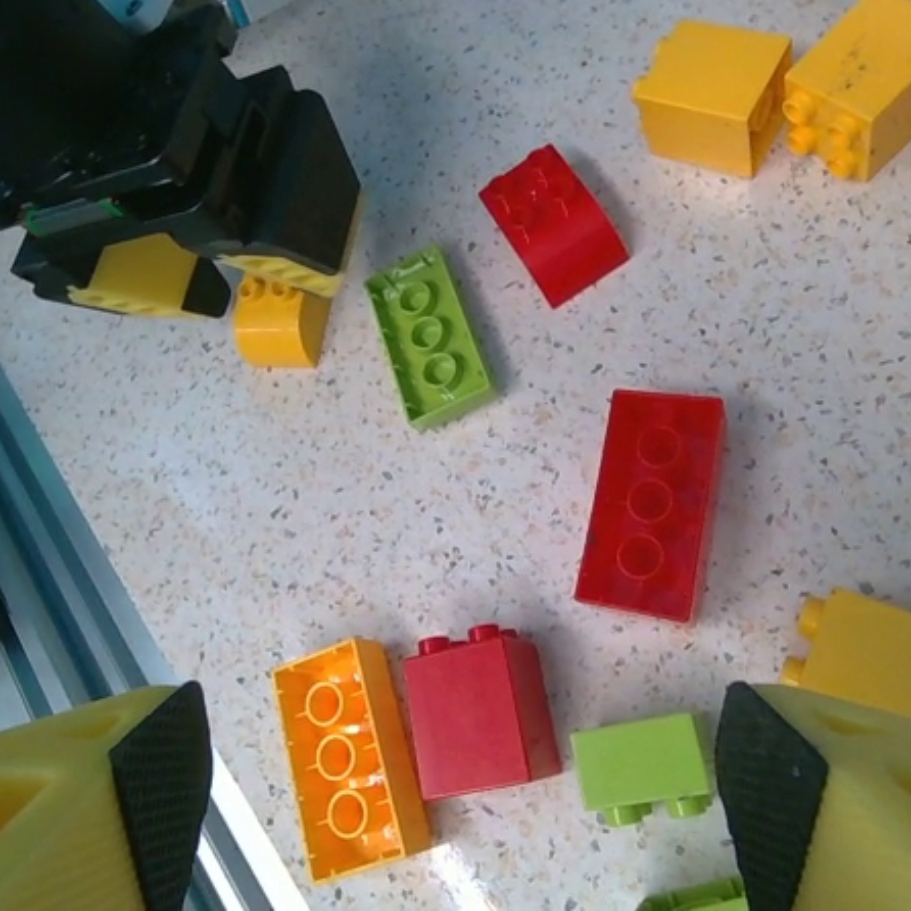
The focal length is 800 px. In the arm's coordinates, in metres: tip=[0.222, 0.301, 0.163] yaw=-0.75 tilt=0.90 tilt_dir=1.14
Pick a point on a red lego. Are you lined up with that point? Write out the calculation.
Red lego: at (540, 205)
Spot straight below the gripper: (641, 735)
Offset right in the picture ≈ -0.020 m
Offset up in the picture ≈ 0.170 m
Picture right, in the arm's axes = (cos(yaw), sin(yaw)) = (cos(-0.75), sin(-0.75)) = (0.732, -0.682)
Picture up, in the arm's axes = (-sin(yaw), cos(yaw)) = (0.682, 0.732)
Move = offset right × picture right + offset up × picture up = -0.020 × (0.732, -0.682) + 0.170 × (0.682, 0.732) = (0.101, 0.138) m
New position = tip + move = (0.222, 0.301) + (0.101, 0.138) = (0.323, 0.439) m
Distance to move = √(0.101² + 0.138²) = 0.171 m
Lined up (within 0.02 m)? 0.171 ≥ 0.02, so no
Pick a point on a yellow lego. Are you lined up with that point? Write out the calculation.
Yellow lego: at (881, 74)
Spot straight below the gripper: (641, 735)
Offset right in the picture ≈ 0.086 m
Offset up in the picture ≈ 0.177 m
Picture right, in the arm's axes = (cos(yaw), sin(yaw)) = (cos(-0.75), sin(-0.75)) = (0.732, -0.682)
Picture up, in the arm's axes = (-sin(yaw), cos(yaw)) = (0.682, 0.732)
Move = offset right × picture right + offset up × picture up = 0.086 × (0.732, -0.682) + 0.177 × (0.682, 0.732) = (0.184, 0.071) m
New position = tip + move = (0.222, 0.301) + (0.184, 0.071) = (0.406, 0.372) m
Distance to move = √(0.184² + 0.071²) = 0.197 m
Lined up (within 0.02 m)? 0.197 ≥ 0.02, so no
